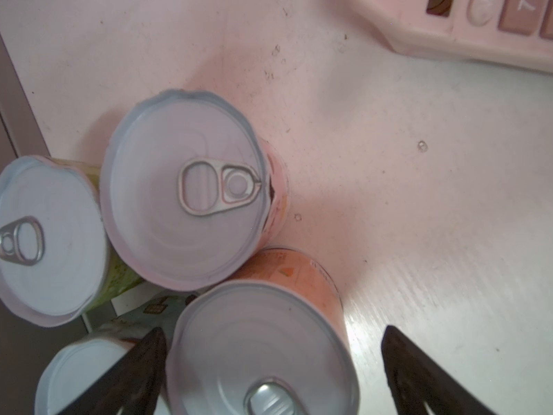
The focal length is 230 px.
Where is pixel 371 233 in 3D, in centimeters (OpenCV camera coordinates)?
(5.5, 1.4, 13.6)

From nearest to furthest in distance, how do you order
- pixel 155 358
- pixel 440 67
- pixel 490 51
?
1. pixel 155 358
2. pixel 490 51
3. pixel 440 67

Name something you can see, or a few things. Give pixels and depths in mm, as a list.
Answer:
- orange-labelled tin [260, 352]: 87 mm
- pink calculator [508, 28]: 103 mm

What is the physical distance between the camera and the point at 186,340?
0.299 feet

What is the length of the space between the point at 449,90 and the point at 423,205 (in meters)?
0.059

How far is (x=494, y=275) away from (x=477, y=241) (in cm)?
1.8

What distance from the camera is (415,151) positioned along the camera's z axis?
131mm

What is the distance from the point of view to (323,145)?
140 mm

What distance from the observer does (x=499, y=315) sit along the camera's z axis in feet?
0.412

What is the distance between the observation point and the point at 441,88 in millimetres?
128

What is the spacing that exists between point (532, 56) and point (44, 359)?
28.1 cm

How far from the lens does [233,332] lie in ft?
0.290

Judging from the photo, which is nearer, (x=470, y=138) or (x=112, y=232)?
(x=112, y=232)

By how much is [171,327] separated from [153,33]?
0.592ft

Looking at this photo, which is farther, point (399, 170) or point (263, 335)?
point (399, 170)

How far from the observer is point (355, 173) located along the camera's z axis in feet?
0.450

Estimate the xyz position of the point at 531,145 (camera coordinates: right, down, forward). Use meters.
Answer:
(0.128, -0.029, 0.121)

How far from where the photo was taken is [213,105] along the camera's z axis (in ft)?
0.293
